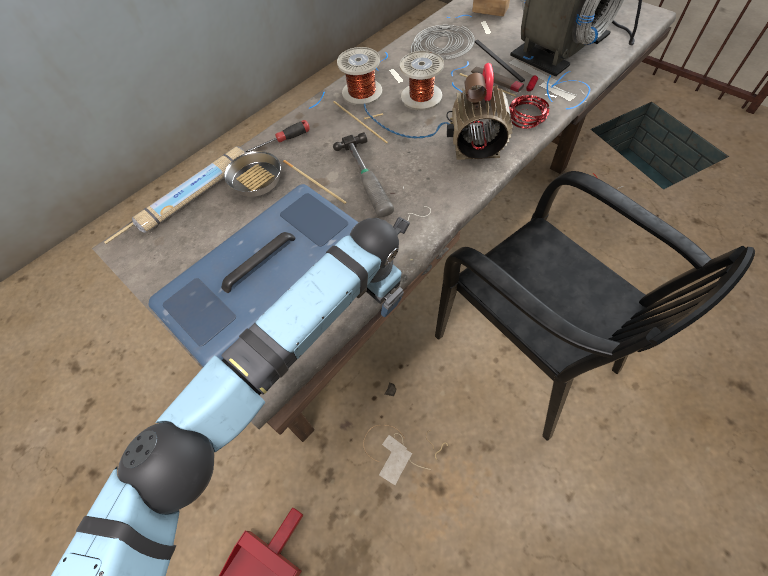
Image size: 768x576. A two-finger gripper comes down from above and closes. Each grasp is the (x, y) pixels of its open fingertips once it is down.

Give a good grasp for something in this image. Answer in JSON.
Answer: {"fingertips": [[261, 241], [278, 265]]}

